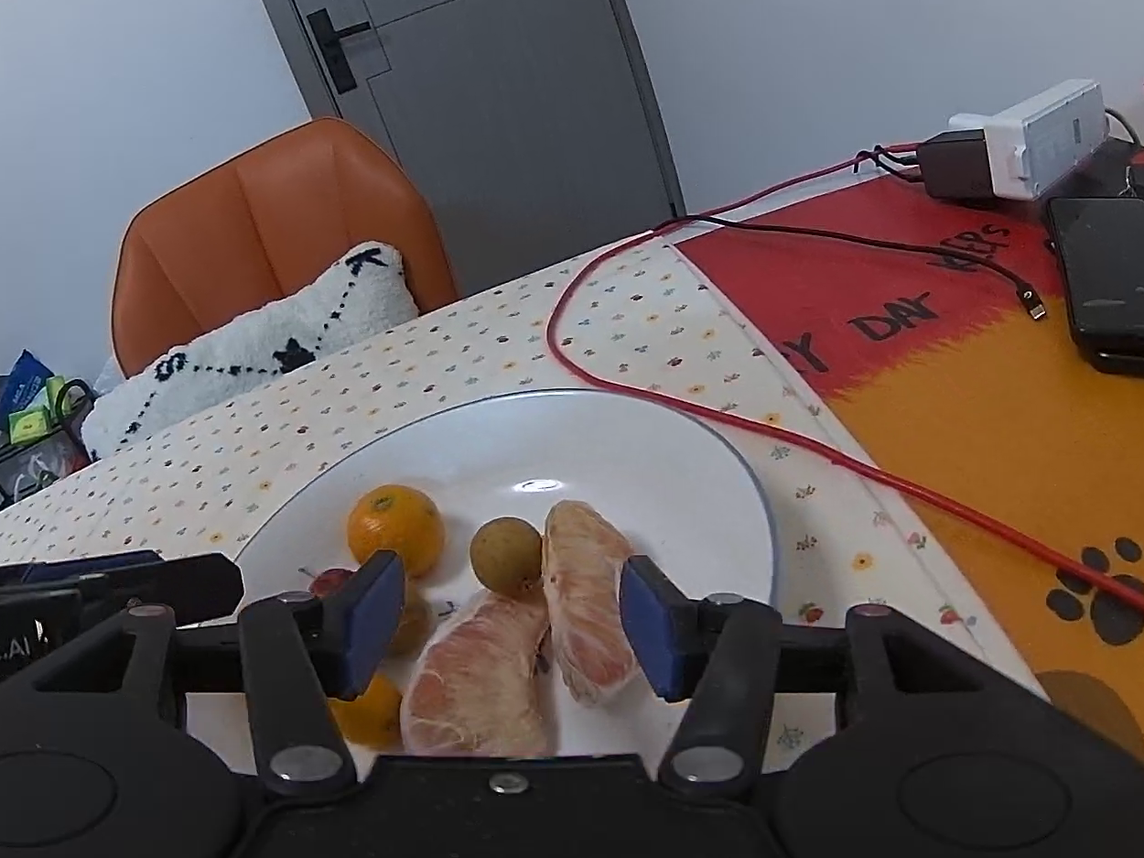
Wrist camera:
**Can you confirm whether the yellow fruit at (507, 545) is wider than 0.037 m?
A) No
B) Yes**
A

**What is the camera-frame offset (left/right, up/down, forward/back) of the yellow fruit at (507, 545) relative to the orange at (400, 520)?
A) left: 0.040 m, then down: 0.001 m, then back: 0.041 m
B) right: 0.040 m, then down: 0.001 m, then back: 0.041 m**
B

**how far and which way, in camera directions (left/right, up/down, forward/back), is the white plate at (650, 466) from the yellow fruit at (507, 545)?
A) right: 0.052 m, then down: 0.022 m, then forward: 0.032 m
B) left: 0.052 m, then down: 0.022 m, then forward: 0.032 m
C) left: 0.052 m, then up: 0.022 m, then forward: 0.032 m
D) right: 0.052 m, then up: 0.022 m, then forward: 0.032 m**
D

